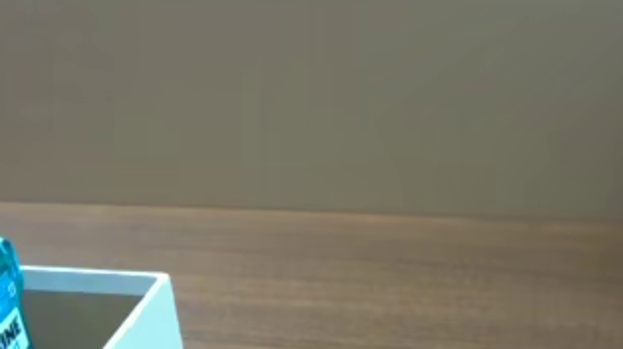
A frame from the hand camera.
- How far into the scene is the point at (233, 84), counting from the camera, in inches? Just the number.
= 24.4
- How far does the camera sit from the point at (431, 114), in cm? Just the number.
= 58.6
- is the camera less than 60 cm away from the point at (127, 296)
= Yep.
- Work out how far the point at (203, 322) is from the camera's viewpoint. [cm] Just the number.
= 47.4
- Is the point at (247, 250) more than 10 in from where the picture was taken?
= Yep.
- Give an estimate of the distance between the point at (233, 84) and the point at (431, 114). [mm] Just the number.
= 187
